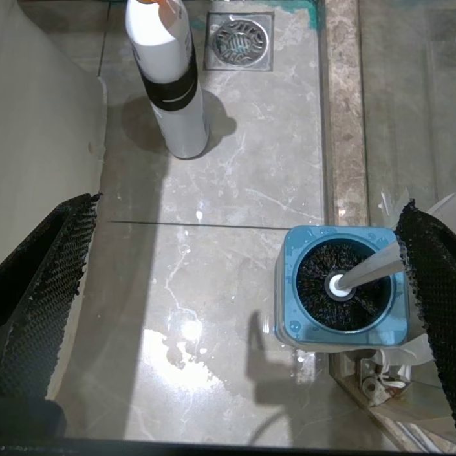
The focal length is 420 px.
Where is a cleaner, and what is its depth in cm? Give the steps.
Pixel: (169, 77)
Edge pixels: (143, 82), (197, 72)
Apparent size = √((197 − 143)² + (82 − 72)²) = 55 px
Real size ≈ 5.7 cm
Distance from the camera = focal length × real size / apparent size = 420 × 5.7 / 55 = 43.5 cm
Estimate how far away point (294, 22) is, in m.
0.63
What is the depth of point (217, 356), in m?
0.51
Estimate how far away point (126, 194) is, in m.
0.57
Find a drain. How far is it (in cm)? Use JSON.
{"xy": [238, 39], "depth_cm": 63.0}
